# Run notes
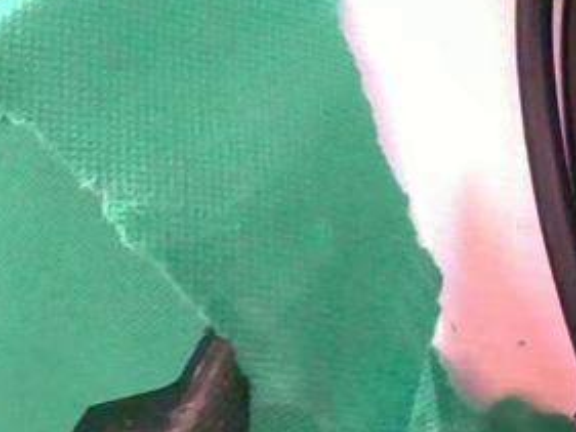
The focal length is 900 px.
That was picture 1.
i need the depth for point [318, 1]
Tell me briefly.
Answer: Its depth is about 17.0 cm.
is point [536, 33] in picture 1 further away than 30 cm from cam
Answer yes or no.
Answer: No
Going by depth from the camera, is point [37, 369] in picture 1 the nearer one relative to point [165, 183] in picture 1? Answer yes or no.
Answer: No
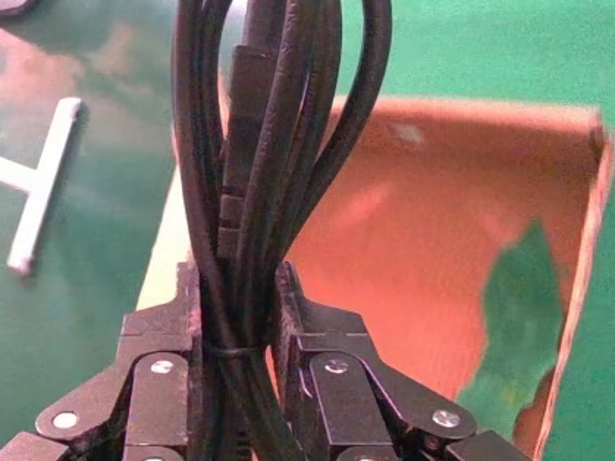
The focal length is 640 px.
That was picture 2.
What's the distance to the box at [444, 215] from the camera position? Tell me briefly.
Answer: I'd estimate 32.1 cm.
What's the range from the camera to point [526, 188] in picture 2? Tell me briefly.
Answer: About 30.7 cm from the camera.
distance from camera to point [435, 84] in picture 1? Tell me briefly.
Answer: Looks like 16.4 cm.
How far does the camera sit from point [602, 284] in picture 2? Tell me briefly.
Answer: Roughly 28.6 cm from the viewpoint.
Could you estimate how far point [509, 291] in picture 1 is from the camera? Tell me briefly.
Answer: It's 16.4 cm away.
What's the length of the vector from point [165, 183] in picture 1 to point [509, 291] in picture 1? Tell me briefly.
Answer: roughly 6.5 cm
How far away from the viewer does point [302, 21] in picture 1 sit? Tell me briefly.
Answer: I'd say 16.9 cm.
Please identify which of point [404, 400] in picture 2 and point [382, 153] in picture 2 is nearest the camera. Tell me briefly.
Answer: Looks like point [404, 400] in picture 2.
